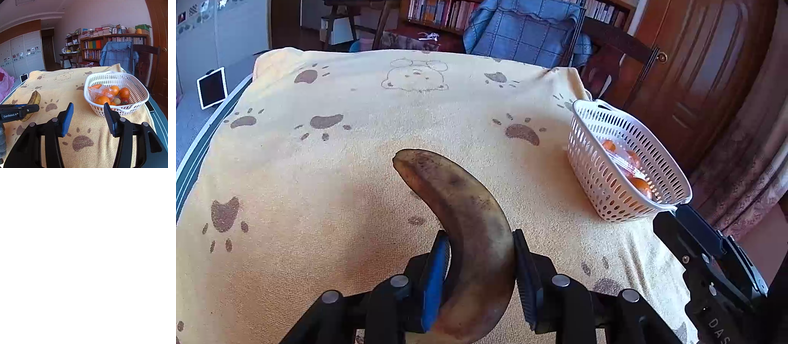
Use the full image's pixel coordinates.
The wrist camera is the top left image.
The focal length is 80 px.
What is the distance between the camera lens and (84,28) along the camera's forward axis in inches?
74.30

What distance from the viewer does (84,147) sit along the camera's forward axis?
12.8cm

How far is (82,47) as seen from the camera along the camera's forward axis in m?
1.956

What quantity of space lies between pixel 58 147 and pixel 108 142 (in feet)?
0.433

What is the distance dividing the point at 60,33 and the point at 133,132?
444.1 centimetres

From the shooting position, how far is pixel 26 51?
2.624m

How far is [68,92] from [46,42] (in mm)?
5338

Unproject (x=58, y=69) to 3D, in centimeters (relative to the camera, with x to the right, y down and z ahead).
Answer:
(-115.4, -65.4, 342.8)

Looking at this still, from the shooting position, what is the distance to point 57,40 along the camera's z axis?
3.957 meters

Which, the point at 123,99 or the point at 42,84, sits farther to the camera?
the point at 42,84

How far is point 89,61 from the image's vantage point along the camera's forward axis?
1822mm

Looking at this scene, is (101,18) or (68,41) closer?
(101,18)

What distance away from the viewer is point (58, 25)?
10.961ft

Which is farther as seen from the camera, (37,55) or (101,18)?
(37,55)

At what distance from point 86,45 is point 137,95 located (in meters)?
1.975

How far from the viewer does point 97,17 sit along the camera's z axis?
138.1 cm

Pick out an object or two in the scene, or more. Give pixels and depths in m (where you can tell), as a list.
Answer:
- banana (35, 98): 0.176 m
- white plastic basket (138, 90): 0.197 m
- bookshelf (102, 45)
- pink cloth (2, 85)
- blue blanket (117, 55): 1.046 m

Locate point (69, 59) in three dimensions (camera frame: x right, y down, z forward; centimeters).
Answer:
(-58.6, -100.4, 309.8)
